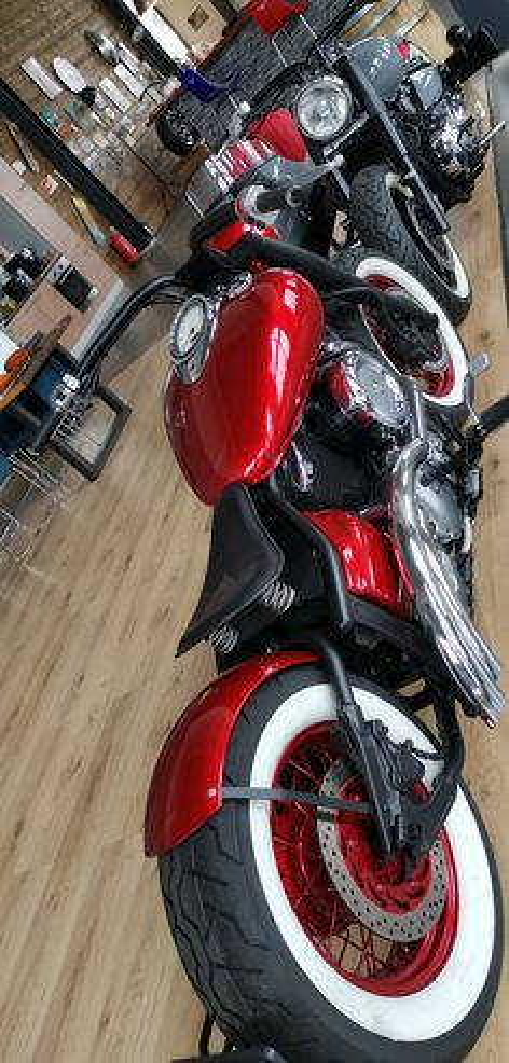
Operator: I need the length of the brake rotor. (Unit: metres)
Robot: ~0.30 metres
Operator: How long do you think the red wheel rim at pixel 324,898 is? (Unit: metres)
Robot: ~0.45 metres
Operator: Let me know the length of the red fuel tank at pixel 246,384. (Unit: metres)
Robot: ~0.45 metres
